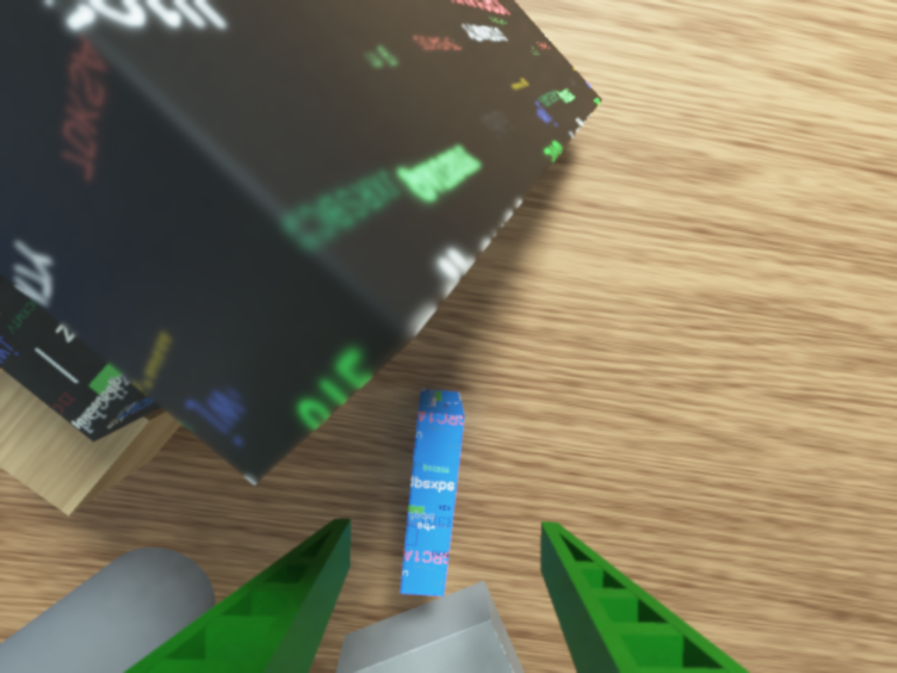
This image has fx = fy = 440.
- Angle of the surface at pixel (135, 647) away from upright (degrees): 6
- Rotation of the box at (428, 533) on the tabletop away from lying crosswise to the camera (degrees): 84
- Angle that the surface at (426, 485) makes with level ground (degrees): 0
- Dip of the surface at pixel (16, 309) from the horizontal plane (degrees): 0
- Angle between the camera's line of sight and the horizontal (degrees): 81
